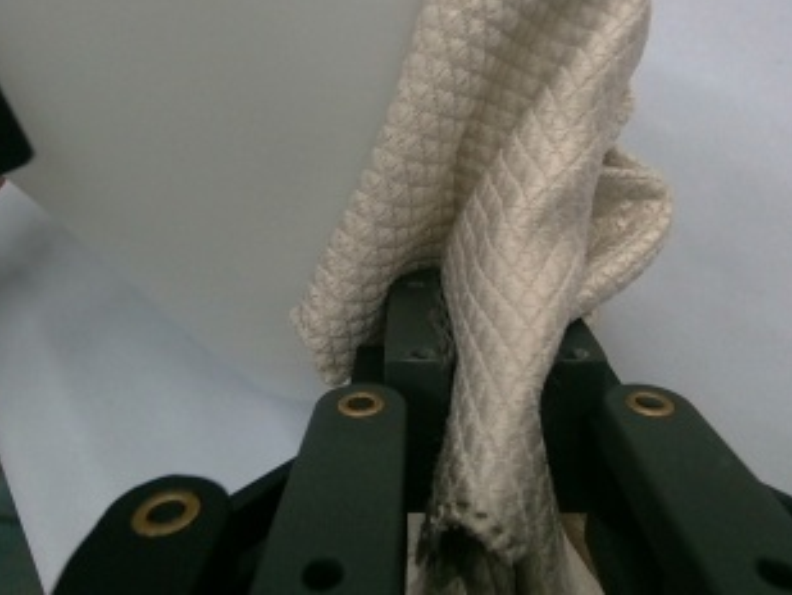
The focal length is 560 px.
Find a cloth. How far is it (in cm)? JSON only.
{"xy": [511, 237], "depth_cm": 8.1}
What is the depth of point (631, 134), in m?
0.161
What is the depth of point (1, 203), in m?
0.226
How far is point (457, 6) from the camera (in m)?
0.075
